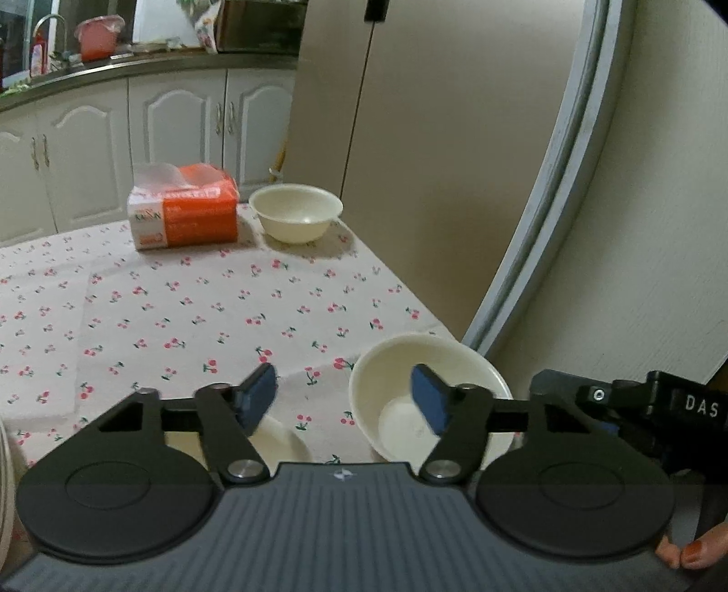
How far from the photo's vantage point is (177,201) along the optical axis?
31.1 centimetres

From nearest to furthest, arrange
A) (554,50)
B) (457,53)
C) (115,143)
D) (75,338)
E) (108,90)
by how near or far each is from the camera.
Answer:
(75,338) → (554,50) → (457,53) → (108,90) → (115,143)

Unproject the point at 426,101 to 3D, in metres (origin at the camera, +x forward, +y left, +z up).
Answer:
(0.503, -0.137, 0.322)

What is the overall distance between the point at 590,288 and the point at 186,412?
32.2cm

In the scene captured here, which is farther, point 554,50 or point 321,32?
point 321,32

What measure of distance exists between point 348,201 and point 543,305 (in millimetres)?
575

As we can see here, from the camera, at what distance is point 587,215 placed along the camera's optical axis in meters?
0.241

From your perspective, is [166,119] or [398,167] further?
[166,119]

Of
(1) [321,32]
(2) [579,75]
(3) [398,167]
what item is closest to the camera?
(2) [579,75]

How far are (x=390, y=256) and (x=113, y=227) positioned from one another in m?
0.518

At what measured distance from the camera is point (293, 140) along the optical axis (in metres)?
0.978

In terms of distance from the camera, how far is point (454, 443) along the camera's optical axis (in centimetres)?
6.9

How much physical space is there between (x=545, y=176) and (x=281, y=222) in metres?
0.261

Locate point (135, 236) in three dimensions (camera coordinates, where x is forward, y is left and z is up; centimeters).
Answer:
(31.4, 22.8, 5.8)

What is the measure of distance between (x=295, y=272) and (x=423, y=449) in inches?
8.49

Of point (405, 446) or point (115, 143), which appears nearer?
point (405, 446)

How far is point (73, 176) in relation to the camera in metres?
0.904

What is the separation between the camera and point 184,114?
104.1cm

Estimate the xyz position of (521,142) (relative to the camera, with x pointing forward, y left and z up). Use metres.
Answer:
(0.375, -0.233, 0.196)

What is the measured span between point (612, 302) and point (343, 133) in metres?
0.680

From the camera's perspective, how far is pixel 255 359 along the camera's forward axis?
251 millimetres

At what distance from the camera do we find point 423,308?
0.332 metres

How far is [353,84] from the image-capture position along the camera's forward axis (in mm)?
666
